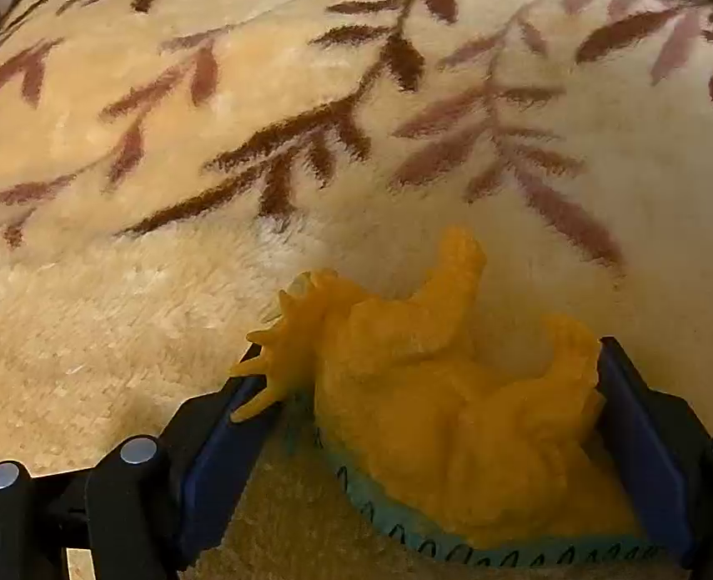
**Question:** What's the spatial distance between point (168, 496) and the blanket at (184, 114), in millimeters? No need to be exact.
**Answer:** Approximately 190 mm.

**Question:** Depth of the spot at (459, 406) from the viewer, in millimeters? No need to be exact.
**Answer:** Approximately 89 mm.

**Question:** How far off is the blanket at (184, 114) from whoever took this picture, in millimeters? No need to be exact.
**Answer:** Approximately 220 mm.

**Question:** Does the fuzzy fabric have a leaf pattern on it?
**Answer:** Yes, it does.

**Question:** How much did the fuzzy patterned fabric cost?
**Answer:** I can't tell its price from the photo.

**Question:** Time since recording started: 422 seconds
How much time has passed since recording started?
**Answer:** 422 seconds

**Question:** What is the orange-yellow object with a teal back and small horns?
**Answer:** A toy dinosaur

